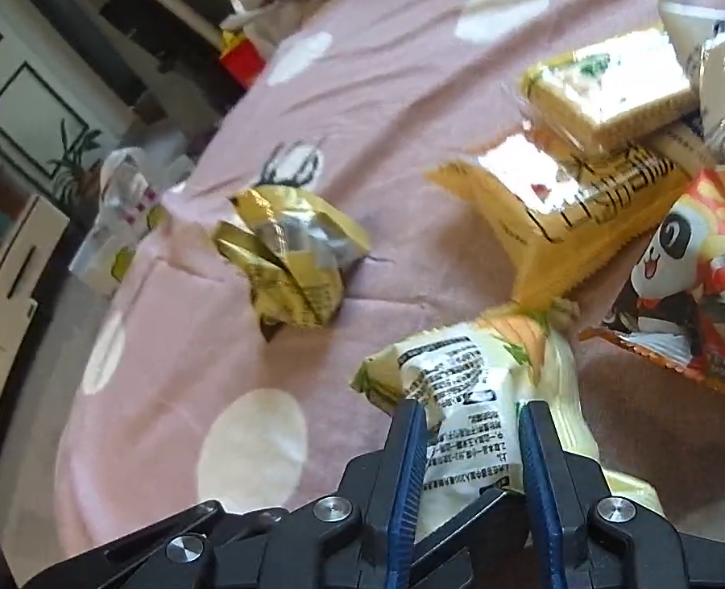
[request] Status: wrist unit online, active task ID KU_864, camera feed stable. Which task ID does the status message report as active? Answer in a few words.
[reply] Task ID KU_864
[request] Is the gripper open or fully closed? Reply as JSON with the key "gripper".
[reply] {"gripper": "open"}
[request] What's the z-distance of the biscuit pack at x=603, y=92 from the camera?
[reply] 6.3 in
[request] At what distance from the camera does the panda bag at x=701, y=292 appear?
[reply] 4.0 in
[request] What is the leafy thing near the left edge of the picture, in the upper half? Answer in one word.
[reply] Plant
[request] Does the point at x=474, y=415 appear closer to the camera than pixel x=102, y=441 in this picture?
[reply] yes
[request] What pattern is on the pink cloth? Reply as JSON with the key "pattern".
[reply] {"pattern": "white polka dots"}
